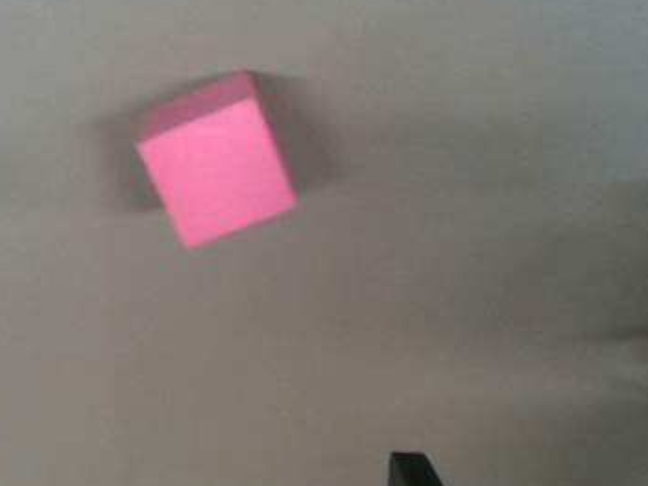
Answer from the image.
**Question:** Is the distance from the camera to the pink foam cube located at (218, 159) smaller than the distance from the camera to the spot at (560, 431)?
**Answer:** yes

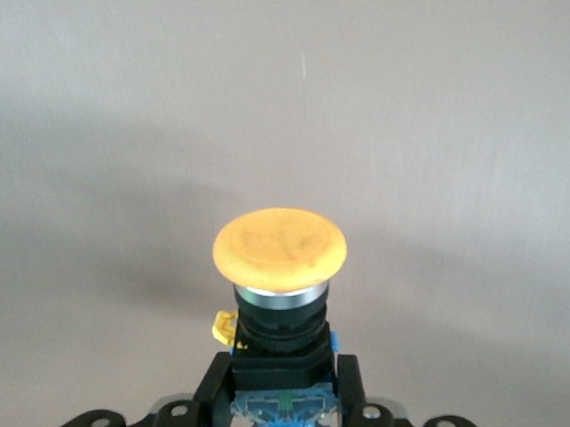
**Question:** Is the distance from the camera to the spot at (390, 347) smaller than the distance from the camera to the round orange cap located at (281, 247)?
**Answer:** no

